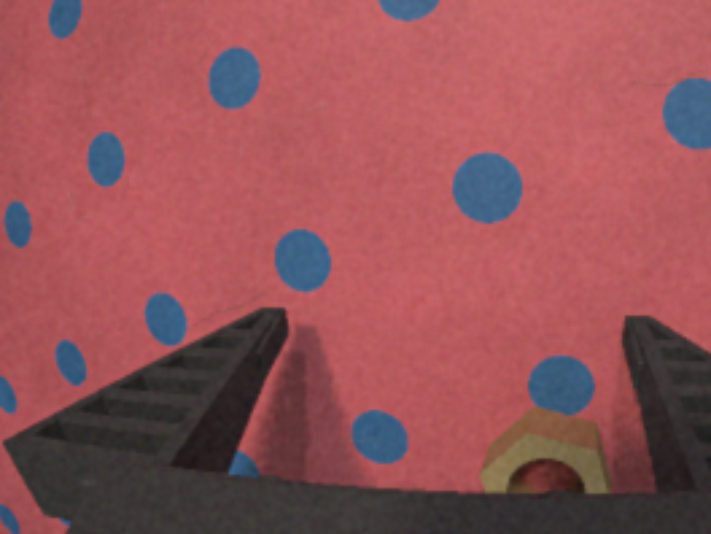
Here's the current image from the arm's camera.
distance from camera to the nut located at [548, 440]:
11.7cm.
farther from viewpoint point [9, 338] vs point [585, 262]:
Point [9, 338].
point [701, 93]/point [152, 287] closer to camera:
Point [701, 93].
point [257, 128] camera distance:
14.1cm.
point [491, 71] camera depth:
12.0cm.
